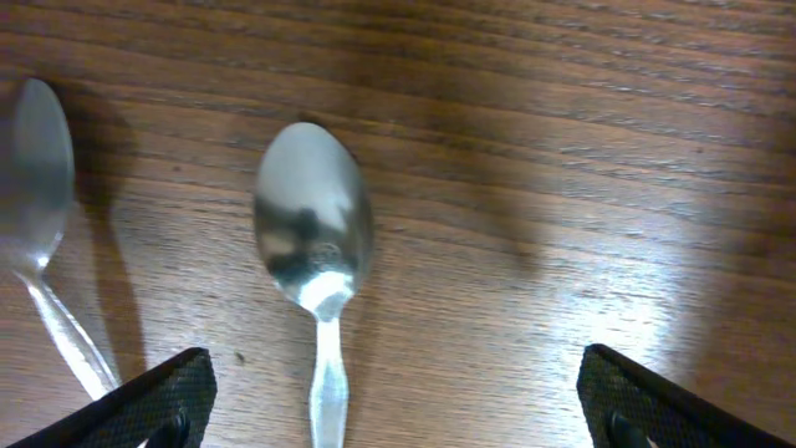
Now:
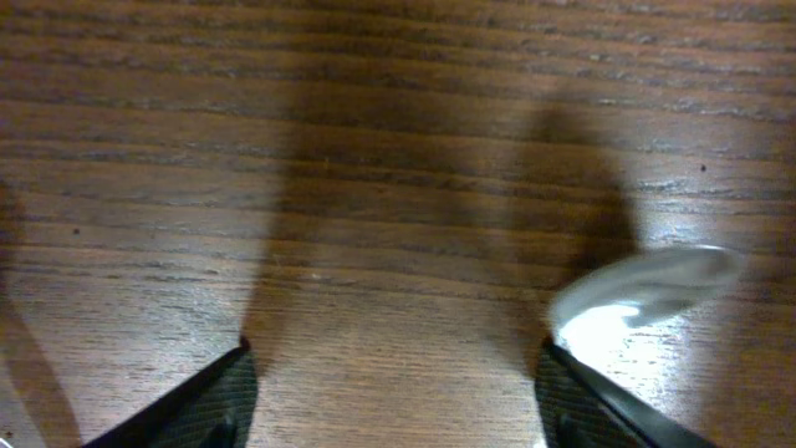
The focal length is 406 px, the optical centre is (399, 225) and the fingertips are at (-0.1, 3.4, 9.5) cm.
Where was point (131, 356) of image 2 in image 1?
[200, 283]
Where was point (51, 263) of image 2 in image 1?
[151, 195]
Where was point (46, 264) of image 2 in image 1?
[146, 195]
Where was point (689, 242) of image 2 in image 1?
[685, 214]
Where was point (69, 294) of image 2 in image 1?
[159, 223]
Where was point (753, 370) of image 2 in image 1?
[733, 336]
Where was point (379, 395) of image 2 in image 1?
[409, 335]
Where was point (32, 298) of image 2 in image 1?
[129, 224]
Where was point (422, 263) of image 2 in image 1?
[460, 216]
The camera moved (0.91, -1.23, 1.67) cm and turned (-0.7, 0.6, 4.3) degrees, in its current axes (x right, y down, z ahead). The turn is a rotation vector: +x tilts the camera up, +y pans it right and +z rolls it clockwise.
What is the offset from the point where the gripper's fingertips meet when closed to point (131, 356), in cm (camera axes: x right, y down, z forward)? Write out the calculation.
In image 1: (200, 283)
Lens distortion: small
Corrected for the turn = (200, 283) rotated by (0.7, -0.6, -4.3) degrees = (200, 293)
Disparity in x = 200 - 131 = 69 px
Pixels from centre = 200 - 399 = -199 px
Depth = (focal length * move right - pixels from centre * move ahead) / disparity = (406 * 0.91 - (-199) * 1.67) / 69 = (369.46 - (-332.33)) / 69 = 701.79 / 69 = 10.2 cm
Right of the camera = (x - centre x) * depth / focal length = (131 - 399) * 10.2 / 406 = -6.7 cm
Down from the camera = (y - centre y) * depth / focal length = (356 - 225) * 10.2 / 406 = 3.3 cm
From the fingertips = (right, down, depth) - fingertips = (-6.7, 3.3, 10.2) - (-0.1, 3.4, 9.5) = (-6.6, -0.1, 0.7) cm
Between the fingers? no
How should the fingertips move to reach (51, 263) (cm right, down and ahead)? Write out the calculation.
In image 1: (151, 195)
Lens distortion: small
Corrected for the turn = (151, 195) rotated by (0.7, -0.6, -4.3) degrees = (143, 209)
Disparity in x = 143 - 51 = 92 px
Pixels from centre = 143 - 399 = -256 px
Depth = (focal length * move right - pixels from centre * move ahead) / disparity = (406 * 0.91 - (-256) * 1.67) / 92 = (369.46 - (-427.52)) / 92 = 796.98 / 92 = 8.7 cm
Right of the camera = (x - centre x) * depth / focal length = (51 - 399) * 8.7 / 406 = -7.5 cm
Down from the camera = (y - centre y) * depth / focal length = (263 - 225) * 8.7 / 406 = 0.8 cm
From the fingertips = (right, down, depth) - fingertips = (-7.5, 0.8, 8.7) - (-0.1, 3.4, 9.5) = (-7.4, -2.6, -0.8) cm
Between the fingers? no
